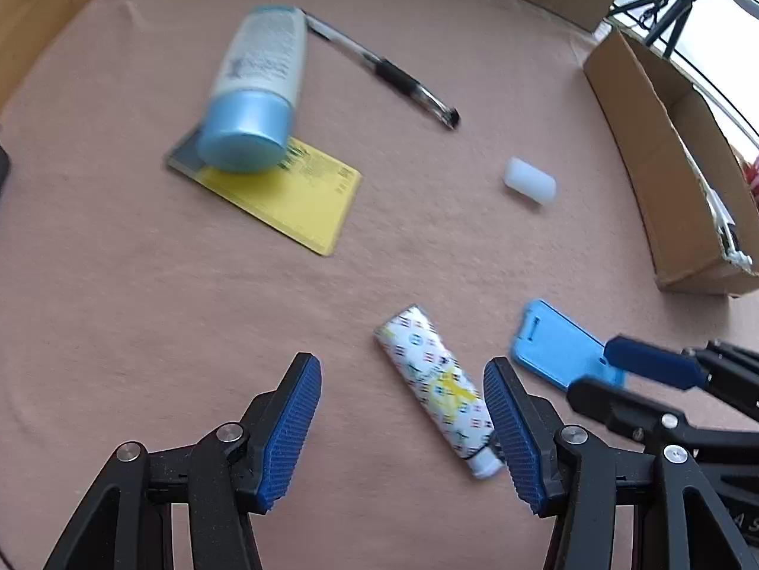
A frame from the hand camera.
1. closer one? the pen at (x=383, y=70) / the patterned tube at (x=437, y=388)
The patterned tube is closer to the camera.
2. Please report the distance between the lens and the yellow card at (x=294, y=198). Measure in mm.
It's roughly 164 millimetres from the lens.
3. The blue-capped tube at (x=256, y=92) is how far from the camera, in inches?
It's about 5.8 inches away.
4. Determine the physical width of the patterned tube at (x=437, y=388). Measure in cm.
The patterned tube at (x=437, y=388): about 2.3 centimetres.
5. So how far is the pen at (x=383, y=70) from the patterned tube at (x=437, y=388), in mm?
I get 186 millimetres.
